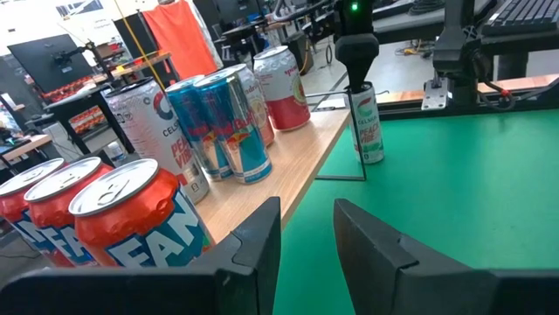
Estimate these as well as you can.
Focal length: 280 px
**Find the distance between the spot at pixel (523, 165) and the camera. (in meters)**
0.444 m

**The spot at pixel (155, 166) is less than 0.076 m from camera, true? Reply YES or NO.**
NO

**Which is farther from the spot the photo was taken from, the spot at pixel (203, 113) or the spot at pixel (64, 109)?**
the spot at pixel (64, 109)

